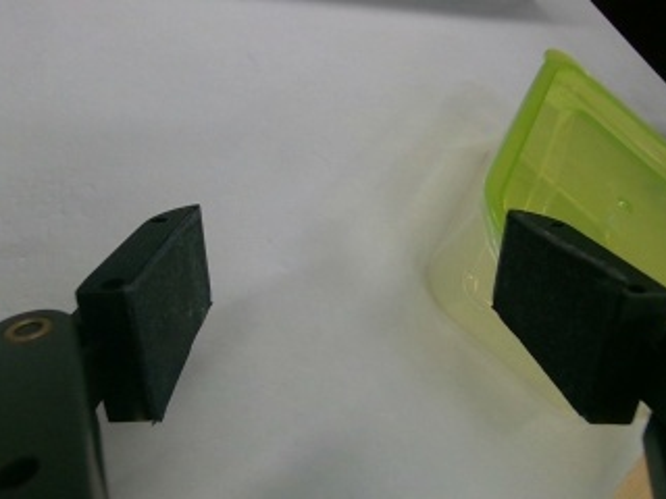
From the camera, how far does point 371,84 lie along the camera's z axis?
225mm

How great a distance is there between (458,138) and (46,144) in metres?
0.19

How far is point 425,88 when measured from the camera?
24.6 centimetres

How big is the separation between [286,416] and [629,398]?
8.2cm

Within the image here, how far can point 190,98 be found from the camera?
0.17 m

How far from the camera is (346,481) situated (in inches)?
4.87

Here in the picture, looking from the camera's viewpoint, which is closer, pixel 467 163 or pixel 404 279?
pixel 404 279

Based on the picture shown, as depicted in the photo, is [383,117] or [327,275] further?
[383,117]

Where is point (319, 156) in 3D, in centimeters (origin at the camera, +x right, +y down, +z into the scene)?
(-0.6, -3.7, 18.2)

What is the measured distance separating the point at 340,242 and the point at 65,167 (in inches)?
3.59

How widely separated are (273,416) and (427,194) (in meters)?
0.12

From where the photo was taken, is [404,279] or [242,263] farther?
[404,279]

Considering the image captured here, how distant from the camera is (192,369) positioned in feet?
0.39

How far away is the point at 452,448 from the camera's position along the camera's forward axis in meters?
0.14

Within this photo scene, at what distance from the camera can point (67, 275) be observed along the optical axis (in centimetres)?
11.6

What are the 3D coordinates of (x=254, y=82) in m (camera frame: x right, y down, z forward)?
(-0.033, -0.070, 0.188)

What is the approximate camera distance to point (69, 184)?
12.9 cm

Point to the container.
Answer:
[610, 196]
